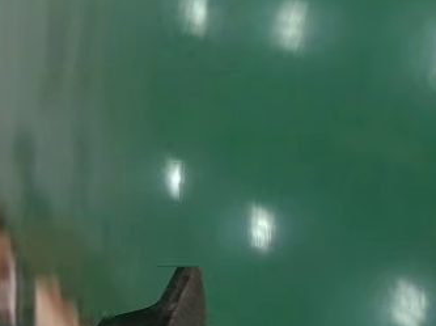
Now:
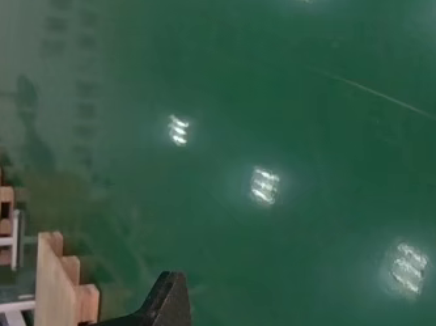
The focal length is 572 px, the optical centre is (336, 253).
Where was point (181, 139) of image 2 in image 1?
[177, 186]
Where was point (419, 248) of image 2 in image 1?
[420, 288]
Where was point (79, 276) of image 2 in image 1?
[78, 325]
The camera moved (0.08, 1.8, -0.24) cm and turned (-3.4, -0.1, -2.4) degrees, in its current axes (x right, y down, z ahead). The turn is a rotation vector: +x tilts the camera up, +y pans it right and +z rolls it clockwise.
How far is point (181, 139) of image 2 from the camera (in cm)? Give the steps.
Same point in image 1: (177, 186)
Lens distortion: small
With the camera's turn undone = (177, 186) rotated by (3.4, 0.1, 2.4) degrees = (180, 145)
Shift in y = 145 - 139 = 6 px, too small to triangulate
Estimated depth ≈ 160.8 cm
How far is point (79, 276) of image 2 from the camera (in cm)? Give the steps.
Same point in image 1: (78, 325)
Lens distortion: small
With the camera's turn undone = (78, 325) rotated by (3.4, 0.1, 2.4) degrees = (78, 280)
Shift in y = 280 - 276 = 4 px, too small to triangulate
Estimated depth ≈ 239.7 cm
